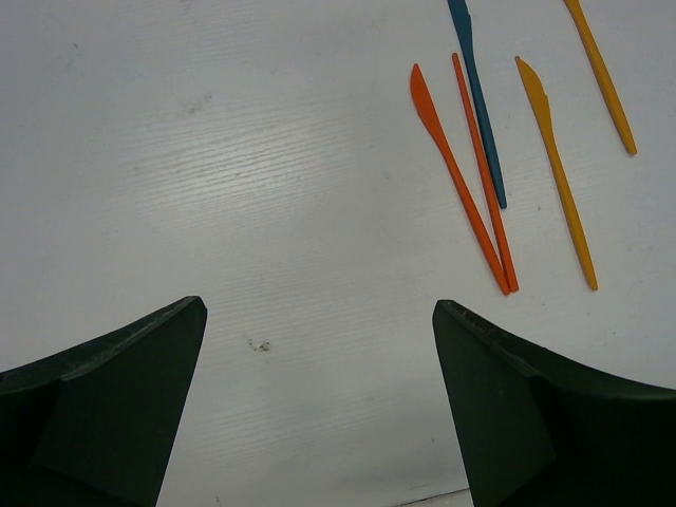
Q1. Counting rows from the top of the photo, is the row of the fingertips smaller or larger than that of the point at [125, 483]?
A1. smaller

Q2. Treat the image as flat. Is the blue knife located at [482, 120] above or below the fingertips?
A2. above

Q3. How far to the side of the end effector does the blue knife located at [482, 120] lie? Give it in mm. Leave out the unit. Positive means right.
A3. 117

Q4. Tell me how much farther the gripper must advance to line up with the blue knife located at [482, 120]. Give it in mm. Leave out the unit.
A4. 197

